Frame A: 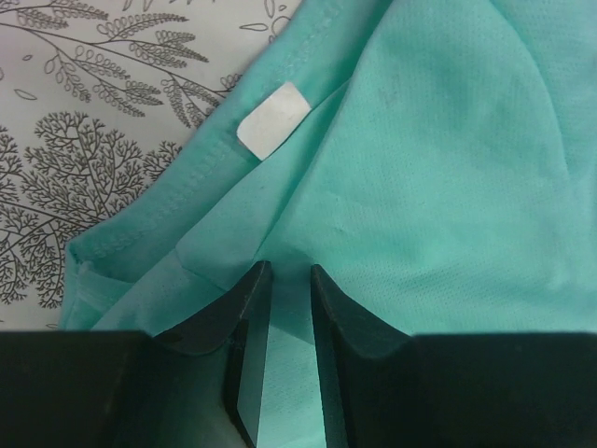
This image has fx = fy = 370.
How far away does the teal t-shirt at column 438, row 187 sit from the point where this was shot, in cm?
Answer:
15.3
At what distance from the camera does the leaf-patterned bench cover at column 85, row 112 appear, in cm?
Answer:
12.6
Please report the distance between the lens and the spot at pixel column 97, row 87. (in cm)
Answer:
12.4
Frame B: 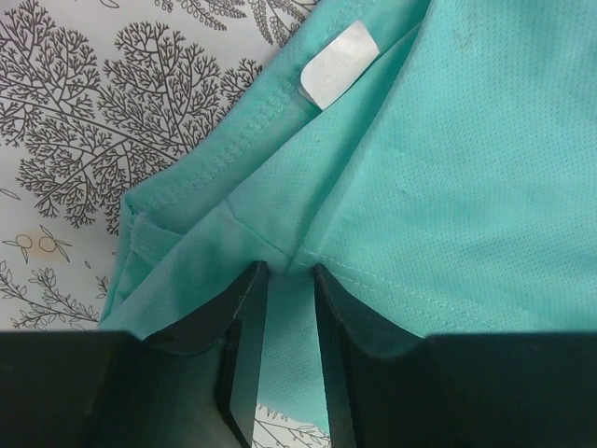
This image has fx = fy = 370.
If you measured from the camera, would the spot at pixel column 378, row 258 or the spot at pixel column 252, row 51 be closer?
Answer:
spot at pixel column 252, row 51
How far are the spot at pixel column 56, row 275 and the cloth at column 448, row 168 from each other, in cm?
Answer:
16.4
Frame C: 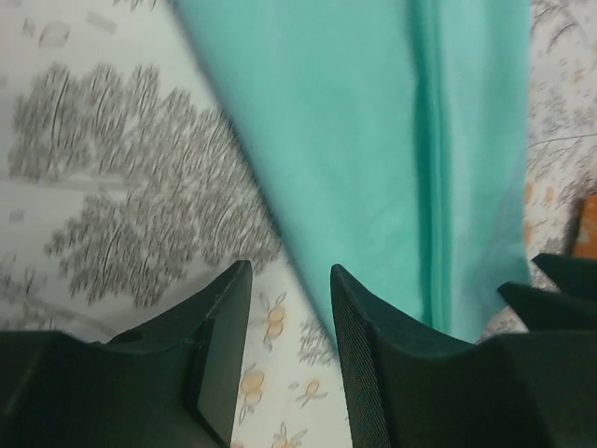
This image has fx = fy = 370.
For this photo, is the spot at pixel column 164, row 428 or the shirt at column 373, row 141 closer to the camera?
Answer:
spot at pixel column 164, row 428
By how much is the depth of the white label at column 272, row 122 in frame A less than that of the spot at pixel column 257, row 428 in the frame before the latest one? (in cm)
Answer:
5.1
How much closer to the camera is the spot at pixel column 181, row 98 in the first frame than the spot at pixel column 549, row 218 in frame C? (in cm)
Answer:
19.9
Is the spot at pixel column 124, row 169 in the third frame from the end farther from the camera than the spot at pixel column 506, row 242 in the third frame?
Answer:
no
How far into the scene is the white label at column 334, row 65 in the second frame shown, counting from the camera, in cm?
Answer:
12.3
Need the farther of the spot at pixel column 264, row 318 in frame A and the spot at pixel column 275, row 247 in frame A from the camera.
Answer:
spot at pixel column 275, row 247 in frame A
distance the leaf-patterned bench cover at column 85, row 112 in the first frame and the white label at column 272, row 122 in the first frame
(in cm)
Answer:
6.5
